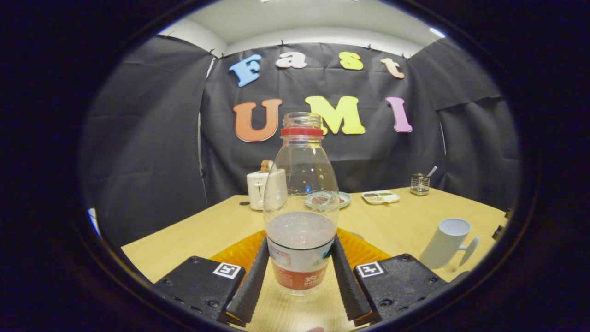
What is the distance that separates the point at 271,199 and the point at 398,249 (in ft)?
1.130

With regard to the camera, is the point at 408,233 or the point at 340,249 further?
the point at 408,233

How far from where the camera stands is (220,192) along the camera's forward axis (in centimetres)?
88.9

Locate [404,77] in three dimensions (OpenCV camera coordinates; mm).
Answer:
(905, -925, 785)

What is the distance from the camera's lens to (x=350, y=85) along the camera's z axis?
83.0cm

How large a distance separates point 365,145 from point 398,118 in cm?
36.5

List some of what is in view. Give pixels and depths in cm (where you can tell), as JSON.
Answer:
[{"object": "bench", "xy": [405, 221], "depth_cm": 37.0}, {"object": "white cup", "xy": [445, 242]}, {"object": "bottle", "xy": [300, 207], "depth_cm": 9.9}, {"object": "orange coaster", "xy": [235, 253], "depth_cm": 9.2}]

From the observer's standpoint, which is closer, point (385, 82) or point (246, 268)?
point (246, 268)

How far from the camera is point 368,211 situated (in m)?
0.493

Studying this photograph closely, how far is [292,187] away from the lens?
10.0 cm

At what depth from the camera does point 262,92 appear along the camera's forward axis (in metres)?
0.851

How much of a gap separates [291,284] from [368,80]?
1254 mm

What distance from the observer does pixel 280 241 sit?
101mm

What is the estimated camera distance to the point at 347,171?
82.0 cm

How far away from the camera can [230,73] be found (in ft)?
2.836

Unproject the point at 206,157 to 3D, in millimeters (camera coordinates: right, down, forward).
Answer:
(-621, -113, 874)

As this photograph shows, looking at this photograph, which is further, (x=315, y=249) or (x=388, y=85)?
(x=388, y=85)

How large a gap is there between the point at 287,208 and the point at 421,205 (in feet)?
2.096
